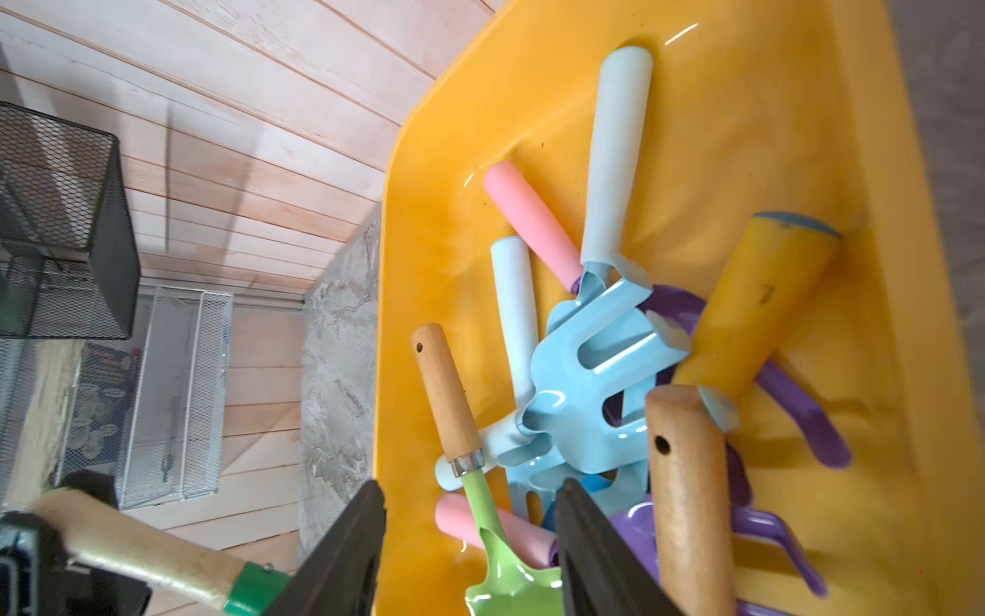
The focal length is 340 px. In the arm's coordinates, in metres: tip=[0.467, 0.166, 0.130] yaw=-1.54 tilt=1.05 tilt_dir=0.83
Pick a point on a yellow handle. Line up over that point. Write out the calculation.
Yellow handle: at (756, 298)
Going straight down, the gripper lands at: (632, 456)
Error right in the image ≈ 0.050 m
Error up in the image ≈ 0.056 m
Image right, in the arm's axes = (cos(yaw), sin(yaw)) = (cos(-1.54), sin(-1.54)) = (0.031, -1.000)
Image up, in the arm's axes = (-sin(yaw), cos(yaw)) = (1.000, 0.031)
Move = error right * image right + error up * image up = 0.050 * (0.031, -1.000) + 0.056 * (1.000, 0.031) = (0.058, -0.048) m
New position = tip + move = (0.467, 0.166) + (0.058, -0.048) = (0.525, 0.118) m
Distance to move = sqrt(0.058^2 + (-0.048)^2) = 0.075 m
Lined up before the move (within 0.02 m)? 0.075 >= 0.02, so no
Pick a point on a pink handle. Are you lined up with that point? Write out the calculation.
Pink handle: at (457, 520)
Going straight down, the gripper lands at: (632, 456)
Error right in the image ≈ -0.124 m
Error up in the image ≈ -0.057 m
Image right, in the arm's axes = (cos(yaw), sin(yaw)) = (cos(-1.54), sin(-1.54)) = (0.031, -1.000)
Image up, in the arm's axes = (-sin(yaw), cos(yaw)) = (1.000, 0.031)
Move = error right * image right + error up * image up = -0.124 * (0.031, -1.000) + (-0.057) * (1.000, 0.031) = (-0.061, 0.122) m
New position = tip + move = (0.467, 0.166) + (-0.061, 0.122) = (0.406, 0.288) m
Distance to move = sqrt((-0.061)^2 + 0.122^2) = 0.136 m
Lined up (within 0.02 m)? 0.136 >= 0.02, so no
